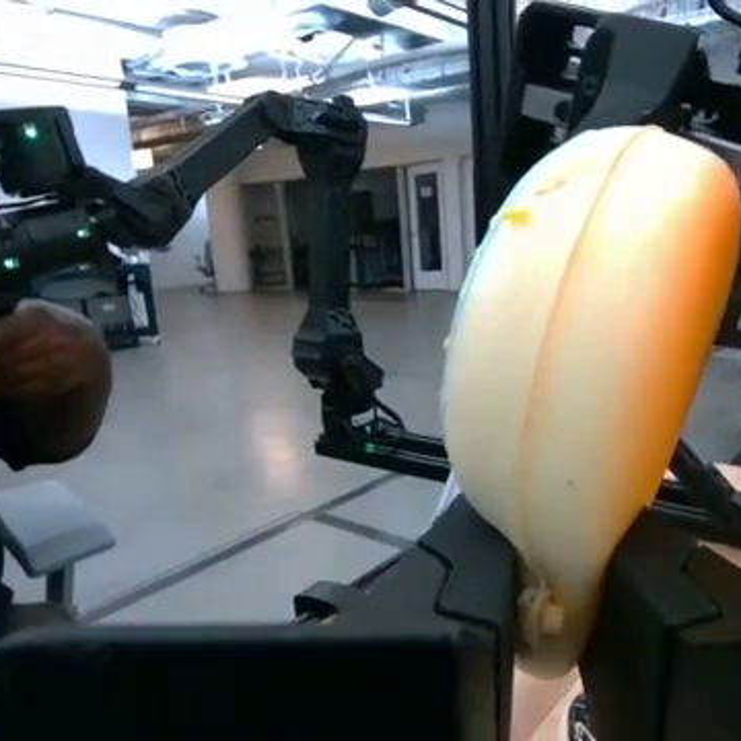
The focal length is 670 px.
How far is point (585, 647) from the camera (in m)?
0.084
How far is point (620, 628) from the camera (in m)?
0.072
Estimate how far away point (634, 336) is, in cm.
7.8
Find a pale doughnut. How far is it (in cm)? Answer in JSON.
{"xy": [595, 291], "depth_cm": 7.8}
